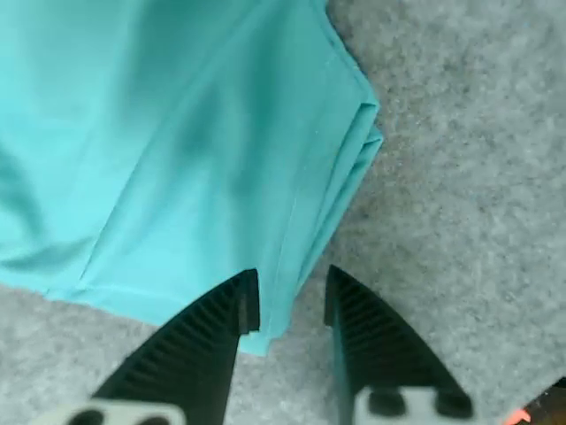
What's the camera depth reading for the spot at pixel (165, 277)?
About 178 mm.

What is the depth value of the teal shirt near (178, 142)?
About 152 mm.

Which is the more faraway one, the spot at pixel (278, 172) or the spot at pixel (43, 359)?
The spot at pixel (43, 359).

What's nearer the camera in this picture, the spot at pixel (539, 90) or the spot at pixel (57, 305)?
The spot at pixel (539, 90).

Taking depth into account, what's the distance between the spot at pixel (57, 305) and the teal shirt near (178, 142)?
About 97 mm.

Estimate the distance between the camera and the spot at pixel (515, 175).
About 161 mm.

For this image, determine the depth of the spot at pixel (100, 245).
About 168 mm.

Measure the spot at pixel (100, 245) to the spot at pixel (515, 175), straight line.
About 172 mm.

